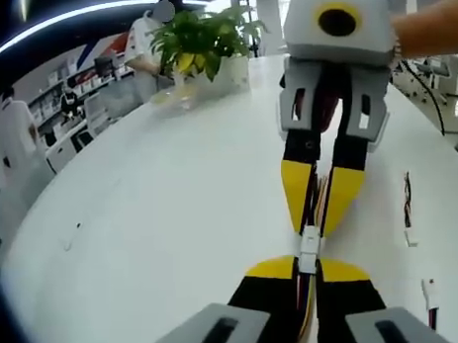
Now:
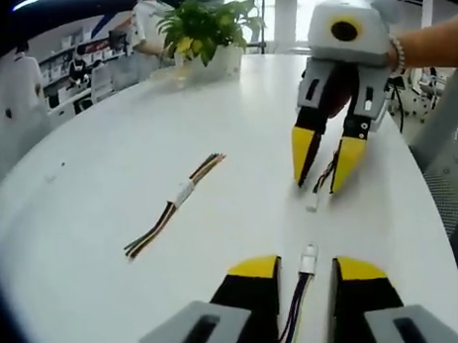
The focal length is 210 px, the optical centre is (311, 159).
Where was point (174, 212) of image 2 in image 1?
hidden
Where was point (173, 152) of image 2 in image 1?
[218, 198]
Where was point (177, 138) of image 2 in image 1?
[214, 177]
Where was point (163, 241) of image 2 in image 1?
hidden
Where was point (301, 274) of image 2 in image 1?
[429, 307]
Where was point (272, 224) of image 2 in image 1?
[384, 268]
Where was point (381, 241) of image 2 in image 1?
out of view
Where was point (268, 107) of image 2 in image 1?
hidden
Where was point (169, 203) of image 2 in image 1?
hidden
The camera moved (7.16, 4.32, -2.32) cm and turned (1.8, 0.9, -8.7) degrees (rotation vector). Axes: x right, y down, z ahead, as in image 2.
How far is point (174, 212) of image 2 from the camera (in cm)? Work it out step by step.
Match in image 1: hidden, so can't triangulate
Depth ≈ 15.6 cm
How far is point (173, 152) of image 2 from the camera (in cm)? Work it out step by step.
Match in image 1: (218, 198)
Lens distortion: too large to triangulate
Depth ≈ 23.9 cm
